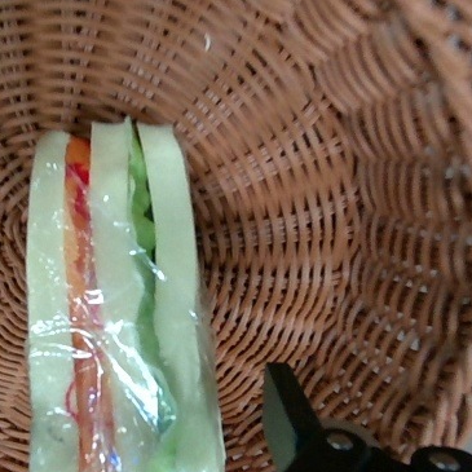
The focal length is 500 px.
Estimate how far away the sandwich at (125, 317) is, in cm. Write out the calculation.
True size: about 5.1 cm
Endpoints: (28, 319), (208, 316)
Apparent size = sqrt((208 - 28)^2 + (319 - 316)^2) = 180 px
Depth = focal length * true size / apparent size = 500 * 5.1 / 180 = 14.2 cm
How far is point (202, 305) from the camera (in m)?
0.15
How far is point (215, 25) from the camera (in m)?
0.16
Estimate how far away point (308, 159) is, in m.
0.17
